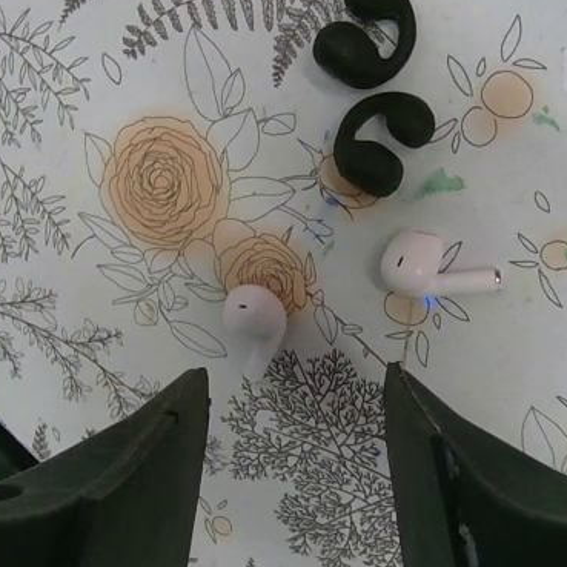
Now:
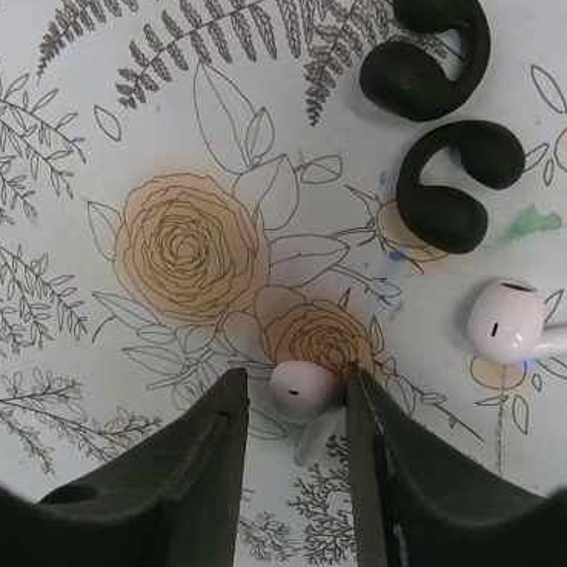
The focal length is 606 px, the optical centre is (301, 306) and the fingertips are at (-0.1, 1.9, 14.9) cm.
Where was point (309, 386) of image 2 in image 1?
[254, 309]
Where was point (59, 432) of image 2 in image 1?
[30, 339]
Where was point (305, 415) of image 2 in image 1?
[247, 337]
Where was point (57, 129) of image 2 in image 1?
[69, 70]
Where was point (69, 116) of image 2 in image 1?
[81, 59]
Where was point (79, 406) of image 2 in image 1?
[51, 315]
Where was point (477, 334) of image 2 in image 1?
[388, 269]
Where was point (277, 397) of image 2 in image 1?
[224, 318]
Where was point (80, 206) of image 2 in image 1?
[79, 136]
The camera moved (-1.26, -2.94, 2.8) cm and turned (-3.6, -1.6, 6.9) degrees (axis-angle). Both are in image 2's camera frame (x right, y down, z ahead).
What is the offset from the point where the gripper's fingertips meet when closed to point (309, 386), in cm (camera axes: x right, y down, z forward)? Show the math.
In image 1: (254, 309)
Lens distortion: small
With the camera's turn undone = (254, 309) rotated by (3.6, 1.6, -6.9) degrees = (269, 276)
Shift in y = 276 - 386 = -110 px
Pixels from centre = 276 - 306 = -30 px
Depth = (focal length * move down - pixels from centre * move ahead) / shift = (606 * (-2.94) - (-30) * 2.8) / (-110) = (-1781.64 - (-84)) / (-110) = -1697.64 / (-110) = 15.4 cm
Right of the camera = (x - centre x) * depth / focal length = (309 - 301) * 15.4 / 606 = 0.2 cm
Down from the camera = (y - centre y) * depth / focal length = (386 - 306) * 15.4 / 606 = 2.0 cm
From the fingertips = (right, down, depth) - fingertips = (0.2, 2.0, 15.4) - (-0.1, 1.9, 14.9) = (0.3, 0.1, 0.5) cm
Would closing now pinch that exact spot? yes
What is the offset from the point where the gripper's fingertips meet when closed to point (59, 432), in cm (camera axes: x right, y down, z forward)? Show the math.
In image 1: (30, 339)
Lens distortion: small
With the camera's turn undone = (30, 339) rotated by (3.6, 1.6, -6.9) degrees = (54, 332)
Shift in y = 332 - 432 = -100 px
Pixels from centre = 332 - 306 = 26 px
Depth = (focal length * move down - pixels from centre * move ahead) / shift = (606 * (-2.94) - 26 * 2.8) / (-100) = (-1781.64 - 72.8) / (-100) = -1854.44 / (-100) = 18.5 cm
Right of the camera = (x - centre x) * depth / focal length = (59 - 301) * 18.5 / 606 = -7.4 cm
Down from the camera = (y - centre y) * depth / focal length = (432 - 306) * 18.5 / 606 = 3.8 cm
From the fingertips = (right, down, depth) - fingertips = (-7.4, 3.8, 18.5) - (-0.1, 1.9, 14.9) = (-7.3, 1.9, 3.6) cm
Would closing now pinch that exact spot? no
